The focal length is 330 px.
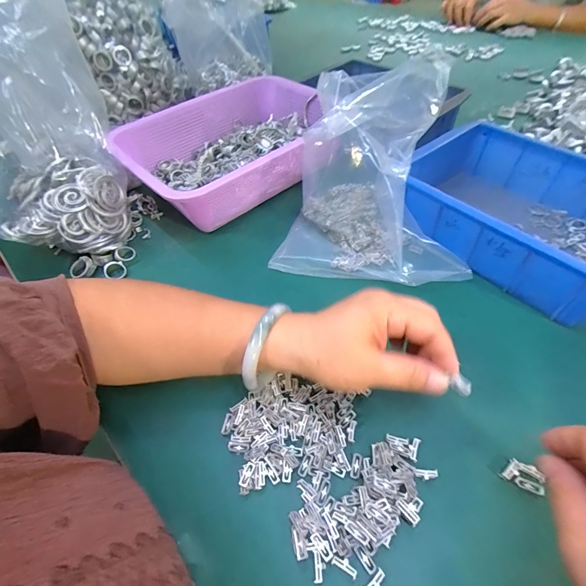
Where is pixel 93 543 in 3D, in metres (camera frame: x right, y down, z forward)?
(-0.109, 0.136, 0.179)

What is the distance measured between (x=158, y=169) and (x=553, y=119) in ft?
1.96

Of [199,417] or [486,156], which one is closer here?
[199,417]

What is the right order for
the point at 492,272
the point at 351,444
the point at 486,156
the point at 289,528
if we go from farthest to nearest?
the point at 486,156, the point at 492,272, the point at 351,444, the point at 289,528

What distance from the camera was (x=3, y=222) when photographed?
384 millimetres

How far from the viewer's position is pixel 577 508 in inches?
6.42

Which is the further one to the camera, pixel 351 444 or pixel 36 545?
pixel 351 444

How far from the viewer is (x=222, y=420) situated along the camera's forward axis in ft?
0.89

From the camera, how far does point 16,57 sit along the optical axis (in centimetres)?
29.1

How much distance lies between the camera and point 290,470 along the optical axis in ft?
0.80

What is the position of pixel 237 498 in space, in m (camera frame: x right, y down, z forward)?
(-0.040, 0.149, 0.238)

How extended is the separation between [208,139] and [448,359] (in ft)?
1.59

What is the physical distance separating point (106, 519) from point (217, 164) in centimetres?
42.0

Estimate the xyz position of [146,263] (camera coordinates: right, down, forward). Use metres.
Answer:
(-0.181, -0.036, 0.404)

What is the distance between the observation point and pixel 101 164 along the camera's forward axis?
0.41 meters

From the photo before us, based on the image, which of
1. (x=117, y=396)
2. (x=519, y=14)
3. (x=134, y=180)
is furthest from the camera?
(x=519, y=14)

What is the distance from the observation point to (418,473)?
0.24m

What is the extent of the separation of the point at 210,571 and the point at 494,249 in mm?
356

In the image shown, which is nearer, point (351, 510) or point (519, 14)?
point (351, 510)

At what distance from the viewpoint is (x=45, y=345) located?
21.2cm

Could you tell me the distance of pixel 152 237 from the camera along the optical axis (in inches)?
16.73

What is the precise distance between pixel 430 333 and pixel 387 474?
0.10 metres

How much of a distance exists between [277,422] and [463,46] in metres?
0.94
